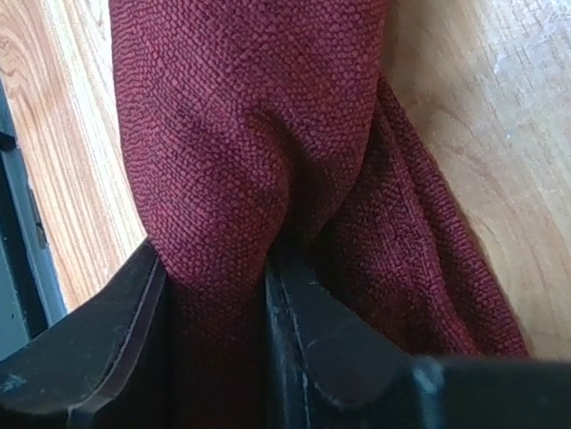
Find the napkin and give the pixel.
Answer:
(248,29)

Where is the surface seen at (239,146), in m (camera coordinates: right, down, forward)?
(-0.008, -0.011, 0.113)

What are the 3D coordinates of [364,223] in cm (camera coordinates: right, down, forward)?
(1.4, 0.1, 12.9)

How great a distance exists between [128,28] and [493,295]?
78 mm

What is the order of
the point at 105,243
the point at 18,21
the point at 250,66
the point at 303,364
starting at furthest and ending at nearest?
the point at 18,21 → the point at 105,243 → the point at 250,66 → the point at 303,364

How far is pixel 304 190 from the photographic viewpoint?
0.406 ft

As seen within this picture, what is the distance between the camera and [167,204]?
0.116 metres

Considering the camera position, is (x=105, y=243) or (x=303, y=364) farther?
(x=105, y=243)

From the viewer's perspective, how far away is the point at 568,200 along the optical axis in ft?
0.362

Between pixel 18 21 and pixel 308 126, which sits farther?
pixel 18 21

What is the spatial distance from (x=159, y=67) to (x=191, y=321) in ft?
0.145

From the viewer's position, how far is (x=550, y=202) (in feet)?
0.368

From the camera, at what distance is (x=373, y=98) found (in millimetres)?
121

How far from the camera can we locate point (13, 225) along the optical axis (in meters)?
0.286

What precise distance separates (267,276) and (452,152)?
0.128 feet

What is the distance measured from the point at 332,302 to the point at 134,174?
4.4 cm

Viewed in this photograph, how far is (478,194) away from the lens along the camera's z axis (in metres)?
0.121

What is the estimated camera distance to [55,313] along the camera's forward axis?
277 millimetres
